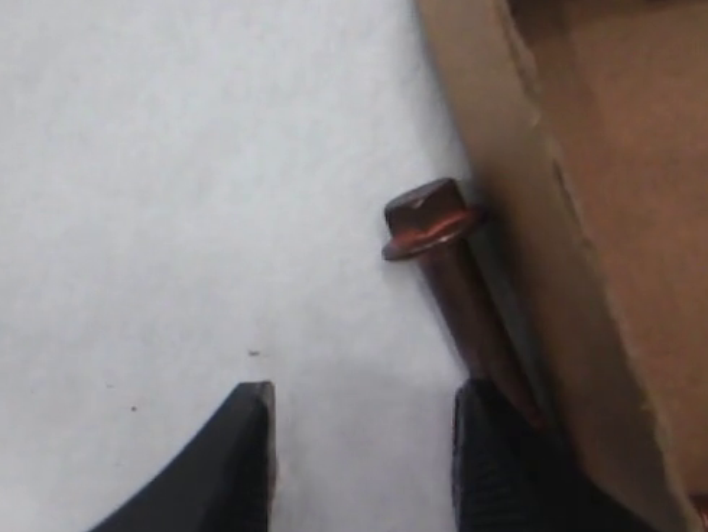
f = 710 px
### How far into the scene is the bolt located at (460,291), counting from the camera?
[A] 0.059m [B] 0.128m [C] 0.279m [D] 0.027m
[B]

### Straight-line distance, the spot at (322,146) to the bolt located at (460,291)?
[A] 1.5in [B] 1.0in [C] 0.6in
[A]

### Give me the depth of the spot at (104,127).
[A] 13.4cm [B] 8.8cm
[A]

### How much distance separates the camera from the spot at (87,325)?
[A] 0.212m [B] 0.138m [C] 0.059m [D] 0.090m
[B]

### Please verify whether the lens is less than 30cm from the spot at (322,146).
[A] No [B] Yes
[B]

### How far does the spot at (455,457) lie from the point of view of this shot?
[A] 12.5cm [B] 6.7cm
[A]

